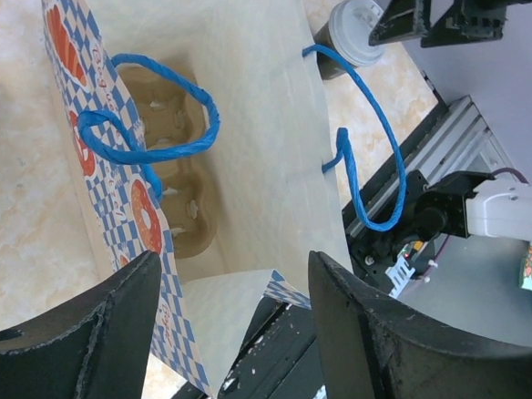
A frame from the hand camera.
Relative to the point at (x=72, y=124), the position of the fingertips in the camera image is lower.
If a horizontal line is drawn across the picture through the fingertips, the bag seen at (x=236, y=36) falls above it.
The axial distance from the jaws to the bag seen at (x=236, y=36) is 24.2 cm.
